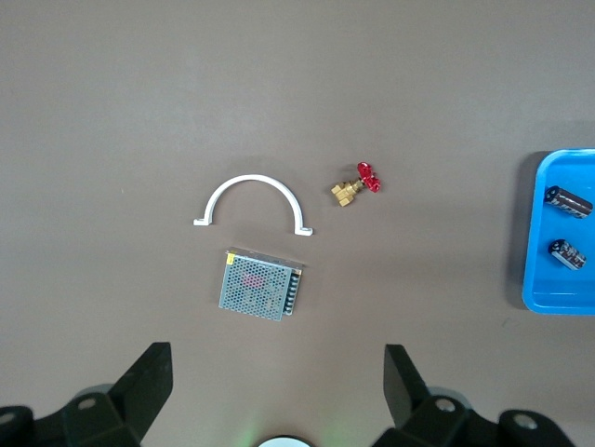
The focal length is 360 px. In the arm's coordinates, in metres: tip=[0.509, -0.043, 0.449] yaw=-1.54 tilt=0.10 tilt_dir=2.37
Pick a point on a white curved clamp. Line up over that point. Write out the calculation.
White curved clamp: at (298, 219)
Going straight down, the gripper lands at: (313, 222)
Error right in the picture: about -0.024 m
Error up in the picture: about 0.008 m
Picture right, in the arm's axes = (cos(yaw), sin(yaw)) = (cos(-1.54), sin(-1.54)) = (0.031, -1.000)
Picture up, in the arm's axes = (-sin(yaw), cos(yaw)) = (1.000, 0.031)
Move = error right * picture right + error up * picture up = -0.024 * (0.031, -1.000) + 0.008 * (1.000, 0.031) = (0.007, 0.024) m
Target = tip + move = (0.509, -0.043) + (0.007, 0.024) = (0.516, -0.019) m
Distance to move = sqrt(0.007^2 + 0.024^2) = 0.025 m
Lined up before the move (within 0.02 m)? 0.025 >= 0.02, so no
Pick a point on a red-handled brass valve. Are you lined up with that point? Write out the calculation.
Red-handled brass valve: at (344, 191)
Going straight down, the gripper lands at: (313, 222)
Error right in the picture: about 0.051 m
Error up in the picture: about 0.053 m
Picture right, in the arm's axes = (cos(yaw), sin(yaw)) = (cos(-1.54), sin(-1.54)) = (0.031, -1.000)
Picture up, in the arm's axes = (-sin(yaw), cos(yaw)) = (1.000, 0.031)
Move = error right * picture right + error up * picture up = 0.051 * (0.031, -1.000) + 0.053 * (1.000, 0.031) = (0.055, -0.049) m
Target = tip + move = (0.509, -0.043) + (0.055, -0.049) = (0.564, -0.092) m
Distance to move = sqrt(0.055^2 + (-0.049)^2) = 0.074 m
Lined up (within 0.02 m)? 0.074 >= 0.02, so no
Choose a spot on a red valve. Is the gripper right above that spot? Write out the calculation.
Red valve: at (370, 181)
Going straight down, the gripper lands at: (313, 222)
Error right in the picture: about 0.089 m
Error up in the picture: about 0.069 m
Picture right, in the arm's axes = (cos(yaw), sin(yaw)) = (cos(-1.54), sin(-1.54)) = (0.031, -1.000)
Picture up, in the arm's axes = (-sin(yaw), cos(yaw)) = (1.000, 0.031)
Move = error right * picture right + error up * picture up = 0.089 * (0.031, -1.000) + 0.069 * (1.000, 0.031) = (0.072, -0.087) m
Target = tip + move = (0.509, -0.043) + (0.072, -0.087) = (0.581, -0.130) m
Distance to move = sqrt(0.072^2 + (-0.087)^2) = 0.113 m
Lined up (within 0.02 m)? 0.113 >= 0.02, so no
